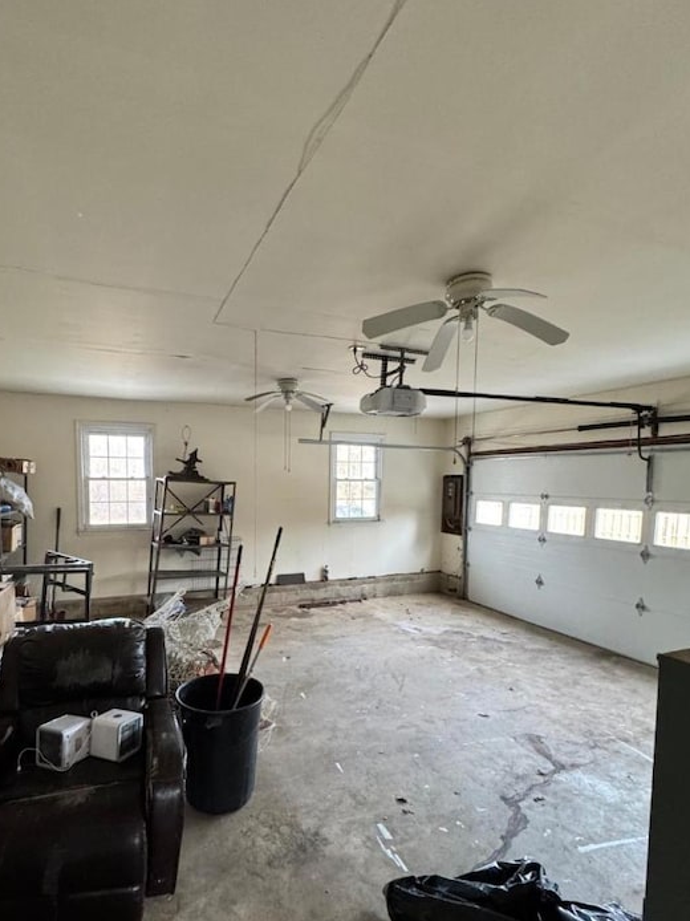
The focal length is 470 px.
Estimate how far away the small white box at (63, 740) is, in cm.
196.9
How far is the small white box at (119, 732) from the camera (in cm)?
204.3
